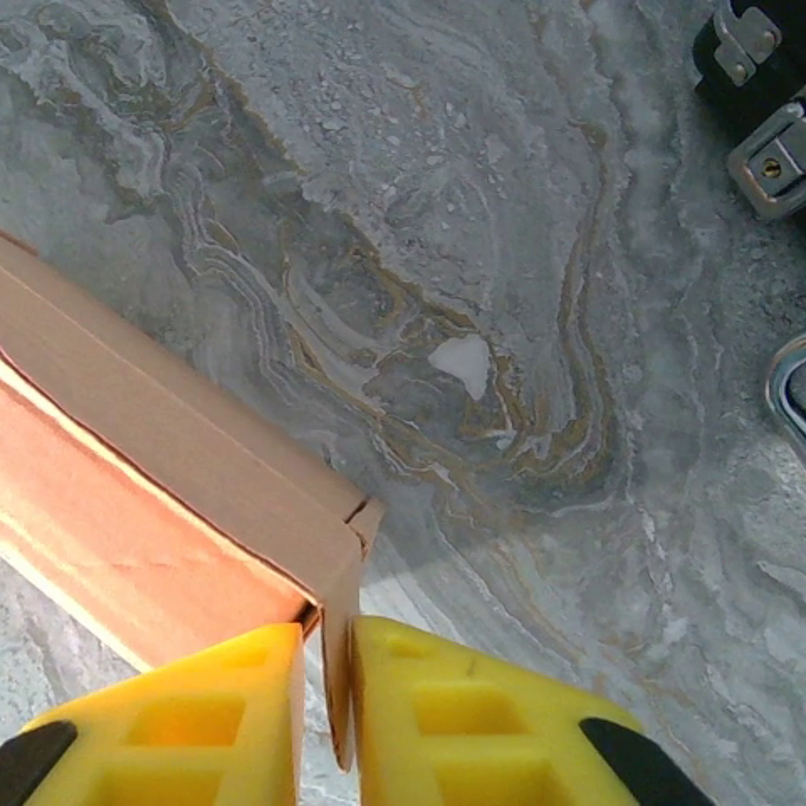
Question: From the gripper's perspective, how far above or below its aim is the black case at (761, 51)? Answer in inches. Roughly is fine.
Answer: 3 in up relative to the gripper axis.

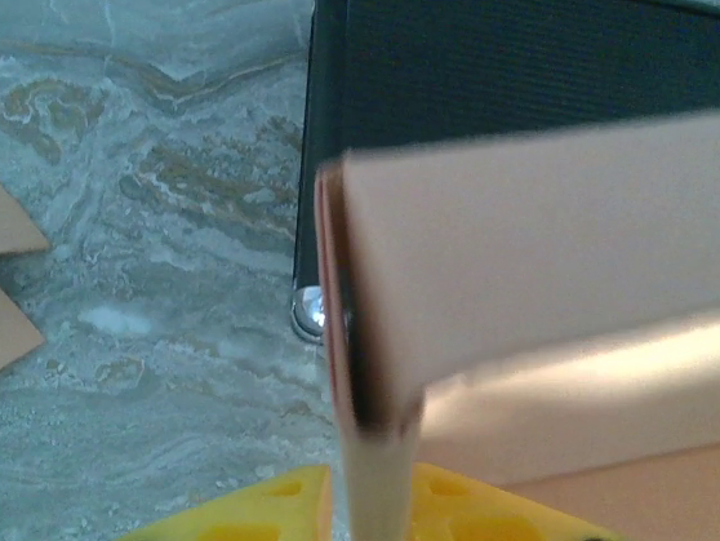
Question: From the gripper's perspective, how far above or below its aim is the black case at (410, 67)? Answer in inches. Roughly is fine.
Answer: 3 in up relative to the gripper axis.

